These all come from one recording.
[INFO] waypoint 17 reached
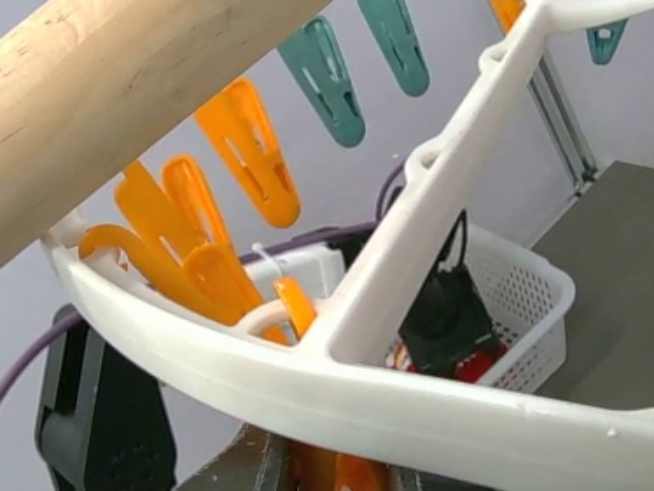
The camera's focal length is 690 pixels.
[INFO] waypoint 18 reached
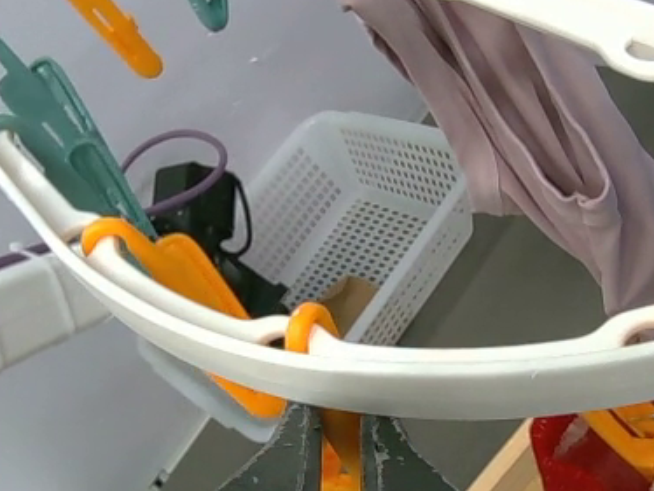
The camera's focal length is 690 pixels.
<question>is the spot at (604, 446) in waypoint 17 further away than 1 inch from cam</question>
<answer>yes</answer>
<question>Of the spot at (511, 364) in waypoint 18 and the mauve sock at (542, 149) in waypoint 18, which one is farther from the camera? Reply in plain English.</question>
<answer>The mauve sock at (542, 149) in waypoint 18 is the more distant one.</answer>
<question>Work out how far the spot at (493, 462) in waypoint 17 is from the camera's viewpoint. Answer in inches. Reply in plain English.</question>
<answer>3.6 inches, roughly.</answer>
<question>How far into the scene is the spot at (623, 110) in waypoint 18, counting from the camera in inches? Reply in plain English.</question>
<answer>29.2 inches, roughly.</answer>
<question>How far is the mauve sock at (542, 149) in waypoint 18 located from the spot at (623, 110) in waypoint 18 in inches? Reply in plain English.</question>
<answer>roughly 15.6 inches</answer>
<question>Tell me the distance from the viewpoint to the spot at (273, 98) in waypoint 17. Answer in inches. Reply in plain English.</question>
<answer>29.5 inches.</answer>
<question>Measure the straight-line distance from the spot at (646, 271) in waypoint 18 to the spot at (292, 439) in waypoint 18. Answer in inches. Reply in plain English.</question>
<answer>They're about 15.1 inches apart.</answer>
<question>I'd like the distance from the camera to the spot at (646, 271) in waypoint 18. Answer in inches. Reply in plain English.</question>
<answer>Looks like 16.9 inches.</answer>
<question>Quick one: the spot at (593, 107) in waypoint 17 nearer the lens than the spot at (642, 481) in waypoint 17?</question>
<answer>no</answer>
